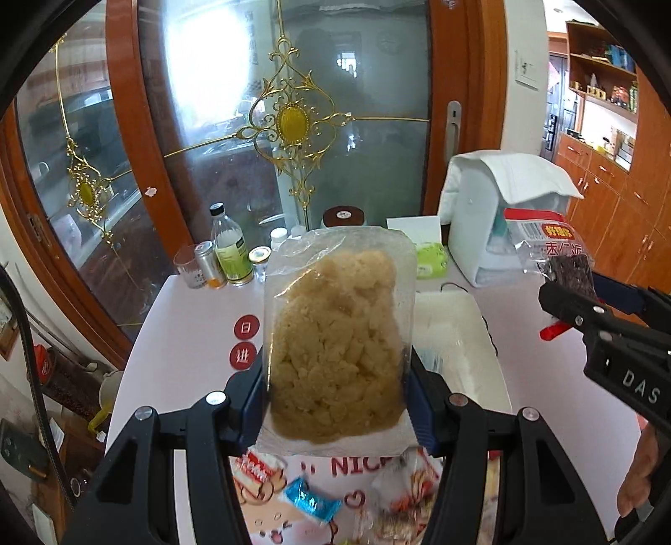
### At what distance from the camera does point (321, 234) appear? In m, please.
0.106 meters

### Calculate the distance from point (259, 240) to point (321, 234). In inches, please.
21.6 inches

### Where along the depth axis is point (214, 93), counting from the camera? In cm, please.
36.6 centimeters

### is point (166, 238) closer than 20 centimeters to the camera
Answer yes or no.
no

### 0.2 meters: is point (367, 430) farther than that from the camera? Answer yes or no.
no

